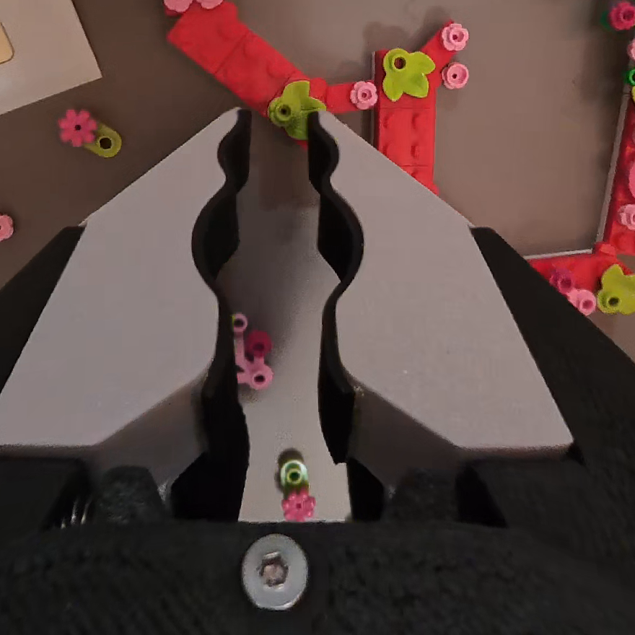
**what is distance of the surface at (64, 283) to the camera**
Around 8.4 cm.

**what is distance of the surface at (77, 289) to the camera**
Around 8.4 cm.

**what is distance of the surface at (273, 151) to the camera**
Around 16.1 cm.

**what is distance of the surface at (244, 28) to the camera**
Around 13.9 cm.

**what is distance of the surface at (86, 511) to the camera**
Around 6.9 cm.

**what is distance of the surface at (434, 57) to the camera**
Around 15.2 cm.

